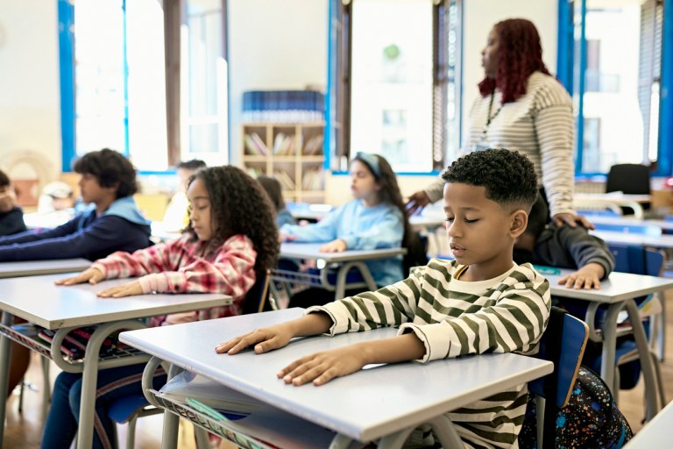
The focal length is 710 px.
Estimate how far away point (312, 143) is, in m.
6.99
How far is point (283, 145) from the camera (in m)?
6.93
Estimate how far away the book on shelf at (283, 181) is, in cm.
701.6
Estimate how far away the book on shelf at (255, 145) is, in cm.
698.0
